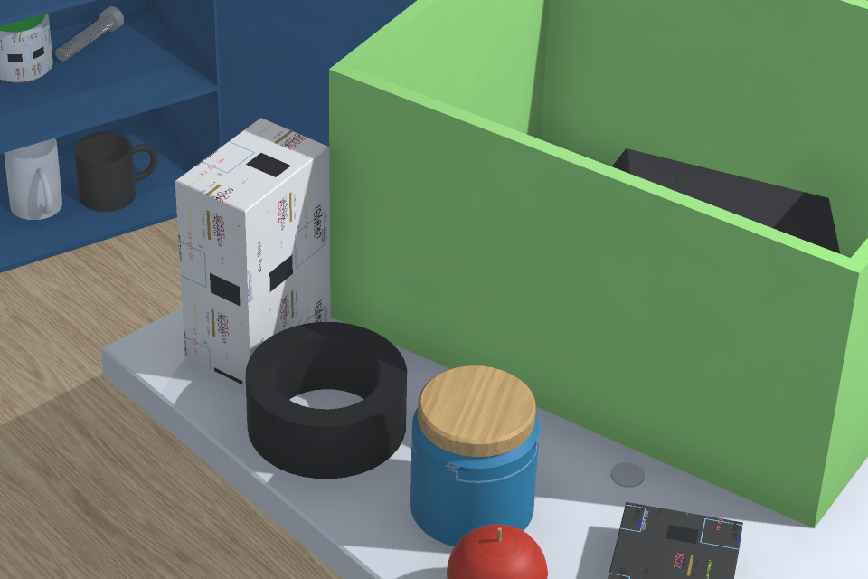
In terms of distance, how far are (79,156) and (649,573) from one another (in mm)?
1845

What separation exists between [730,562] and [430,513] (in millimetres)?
199

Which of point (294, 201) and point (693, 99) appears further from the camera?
point (693, 99)

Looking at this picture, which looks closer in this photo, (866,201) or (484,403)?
(484,403)

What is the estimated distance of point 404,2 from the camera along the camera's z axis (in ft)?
9.49

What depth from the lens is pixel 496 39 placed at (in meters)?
1.77

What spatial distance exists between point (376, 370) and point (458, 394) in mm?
125

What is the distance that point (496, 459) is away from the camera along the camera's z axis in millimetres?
1488

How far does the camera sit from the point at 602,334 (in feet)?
5.18

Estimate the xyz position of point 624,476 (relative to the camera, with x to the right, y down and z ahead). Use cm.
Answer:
(13.2, 12.9, 159.5)

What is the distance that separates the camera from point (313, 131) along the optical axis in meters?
3.09

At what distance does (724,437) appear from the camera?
5.132ft

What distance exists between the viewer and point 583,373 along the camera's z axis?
1.61 metres

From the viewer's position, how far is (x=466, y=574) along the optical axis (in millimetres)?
1455

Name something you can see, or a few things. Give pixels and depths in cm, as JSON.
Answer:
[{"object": "coin", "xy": [627, 475], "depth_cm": 159.6}, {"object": "jar", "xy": [473, 452], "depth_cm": 148.2}]

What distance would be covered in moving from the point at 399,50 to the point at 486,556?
39.4cm

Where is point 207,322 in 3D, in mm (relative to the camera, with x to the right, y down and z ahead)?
(-162, 24, 1649)

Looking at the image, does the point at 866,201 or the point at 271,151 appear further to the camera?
the point at 866,201
